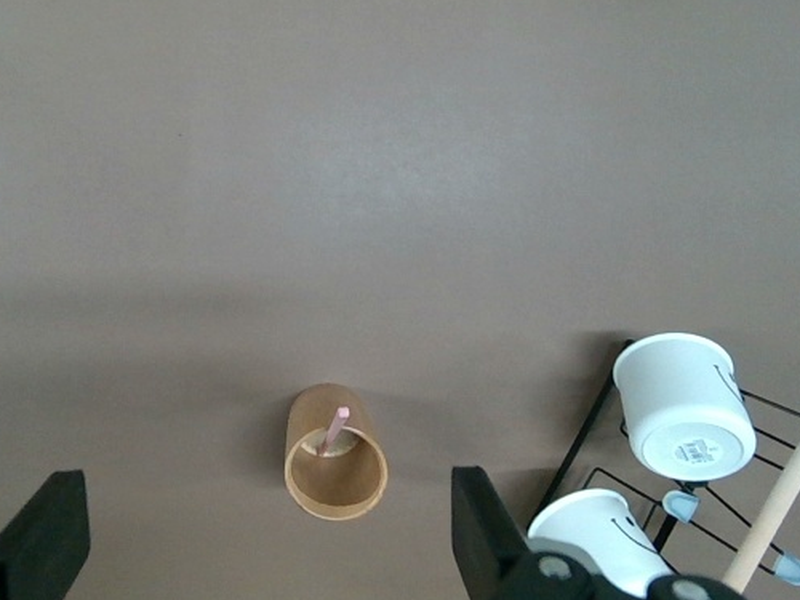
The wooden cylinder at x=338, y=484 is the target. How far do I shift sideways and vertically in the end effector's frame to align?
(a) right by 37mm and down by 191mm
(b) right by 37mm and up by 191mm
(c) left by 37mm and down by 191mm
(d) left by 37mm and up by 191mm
a
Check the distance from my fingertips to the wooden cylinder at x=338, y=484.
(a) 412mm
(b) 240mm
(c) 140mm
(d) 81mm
a
